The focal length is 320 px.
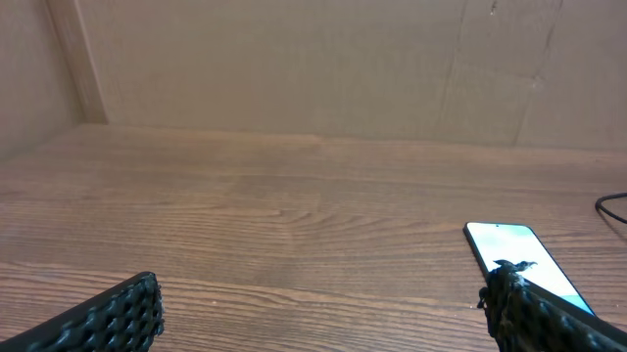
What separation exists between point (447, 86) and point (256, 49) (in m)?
0.346

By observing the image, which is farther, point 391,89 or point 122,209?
point 391,89

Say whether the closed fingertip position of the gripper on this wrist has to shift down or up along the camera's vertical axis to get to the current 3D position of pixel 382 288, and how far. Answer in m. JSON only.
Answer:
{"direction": "down", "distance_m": 0.074}

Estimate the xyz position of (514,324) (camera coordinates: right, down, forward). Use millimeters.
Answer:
(47, 34, 73)

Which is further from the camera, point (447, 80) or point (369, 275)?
point (447, 80)

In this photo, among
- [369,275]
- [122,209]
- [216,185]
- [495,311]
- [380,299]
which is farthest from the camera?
[216,185]

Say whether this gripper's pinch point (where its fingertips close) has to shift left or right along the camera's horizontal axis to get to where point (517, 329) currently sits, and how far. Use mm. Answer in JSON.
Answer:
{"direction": "right", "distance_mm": 48}

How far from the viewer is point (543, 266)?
1.049ft

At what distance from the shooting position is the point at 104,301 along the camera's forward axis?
73 millimetres

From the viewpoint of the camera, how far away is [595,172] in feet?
1.664

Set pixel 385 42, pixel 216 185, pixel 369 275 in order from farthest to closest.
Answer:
1. pixel 385 42
2. pixel 216 185
3. pixel 369 275

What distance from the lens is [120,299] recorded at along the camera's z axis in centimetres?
7.8

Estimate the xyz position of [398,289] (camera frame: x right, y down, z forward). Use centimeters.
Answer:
(8.0, 10.9, 30.4)

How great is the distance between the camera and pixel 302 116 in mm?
617

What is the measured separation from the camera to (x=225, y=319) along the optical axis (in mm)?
275

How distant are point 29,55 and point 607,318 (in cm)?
88.6

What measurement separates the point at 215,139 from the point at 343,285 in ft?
1.335

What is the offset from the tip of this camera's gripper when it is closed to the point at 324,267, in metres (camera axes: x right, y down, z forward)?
(0.012, 0.060, 0.232)

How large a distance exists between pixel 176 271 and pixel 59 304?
100 mm

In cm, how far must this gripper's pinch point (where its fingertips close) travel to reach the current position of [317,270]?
23.8

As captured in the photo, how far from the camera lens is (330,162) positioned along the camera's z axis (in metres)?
0.530

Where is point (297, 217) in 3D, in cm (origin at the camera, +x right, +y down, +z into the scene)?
(-2.1, 5.1, 40.0)

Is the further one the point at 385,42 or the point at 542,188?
the point at 385,42

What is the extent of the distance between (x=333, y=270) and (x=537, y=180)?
0.371 m

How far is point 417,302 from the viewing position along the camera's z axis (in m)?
0.292

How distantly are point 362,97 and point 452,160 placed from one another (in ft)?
0.635

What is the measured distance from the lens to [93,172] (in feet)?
1.620
